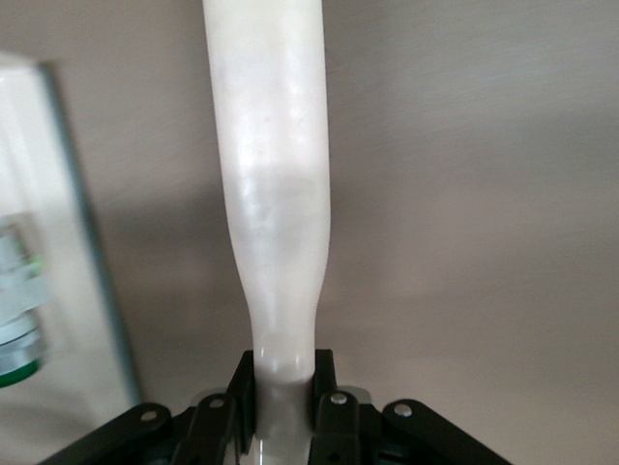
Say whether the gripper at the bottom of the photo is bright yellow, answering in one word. No
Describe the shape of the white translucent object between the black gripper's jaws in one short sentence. It is a long tube-like shape that narrows toward the gripper.
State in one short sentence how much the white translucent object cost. I can't tell what it cost from the photo.
Going by depth from the camera, is the surface at 143,177 the nearer one relative to the spot at 272,174? Yes or no? No.
